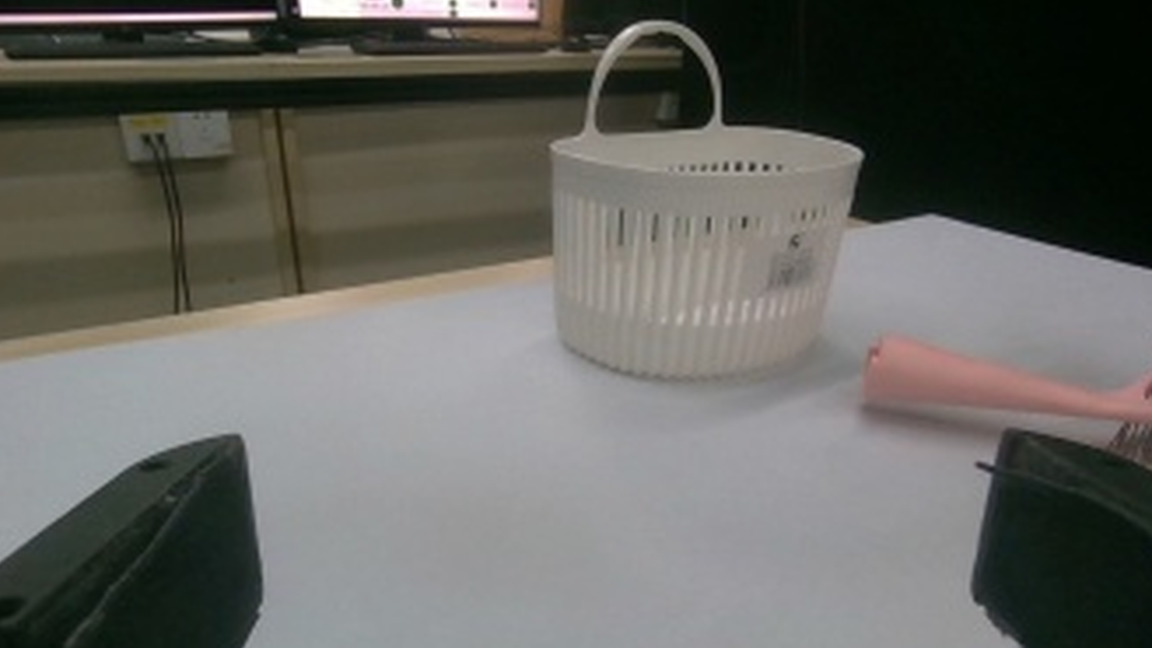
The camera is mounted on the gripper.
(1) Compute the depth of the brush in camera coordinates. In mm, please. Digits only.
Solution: 312
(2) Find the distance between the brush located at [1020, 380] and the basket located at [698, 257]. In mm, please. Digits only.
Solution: 142
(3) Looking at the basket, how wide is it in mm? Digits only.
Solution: 138
